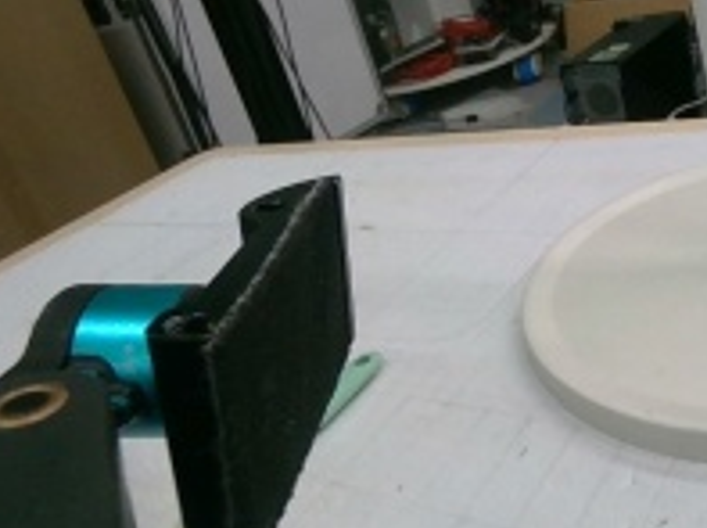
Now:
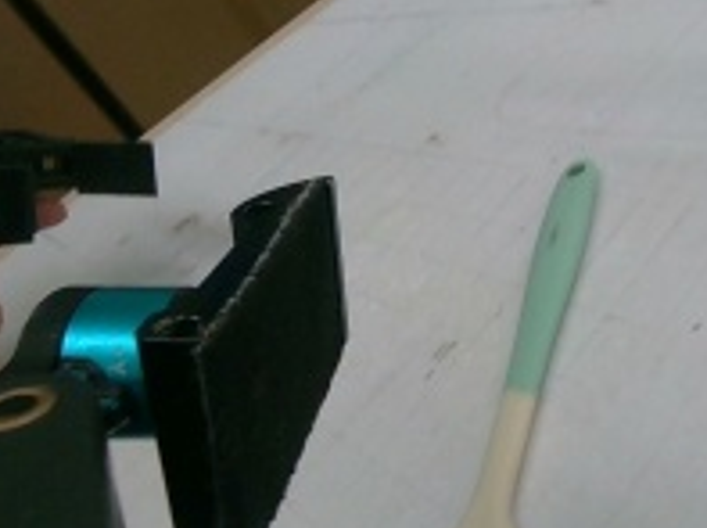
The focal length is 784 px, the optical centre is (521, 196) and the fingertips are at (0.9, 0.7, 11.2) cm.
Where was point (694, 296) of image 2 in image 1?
[402, 464]
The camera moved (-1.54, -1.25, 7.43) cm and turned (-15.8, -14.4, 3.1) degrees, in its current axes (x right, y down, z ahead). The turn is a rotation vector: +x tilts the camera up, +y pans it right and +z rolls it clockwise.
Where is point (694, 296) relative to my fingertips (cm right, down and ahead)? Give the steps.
Same point in image 1: (402, 464)
Lens distortion: small
Corrected for the turn = (402, 464) rotated by (15.8, 14.4, -3.1) degrees = (611, 237)
Shift in x = 611 − 694 = -83 px
Pixels from centre = 611 − 521 = 90 px
Depth = (focal length × move right − pixels from centre × move ahead) / shift = (784 × (-1.54) − 90 × 7.43) / (-83) = (-1207.36 − 668.7) / (-83) = -1876.06 / (-83) = 22.6 cm
Right of the camera = (x − centre x) × depth / focal length = (694 − 521) × 22.6 / 784 = 5.0 cm
Down from the camera = (y − centre y) × depth / focal length = (296 − 196) × 22.6 / 784 = 2.9 cm
Offset = (right, down, depth) − fingertips = (5.0, 2.9, 22.6) − (0.9, 0.7, 11.2) = (4.1, 2.2, 11.4) cm
Would the fingertips close on that exact spot? no
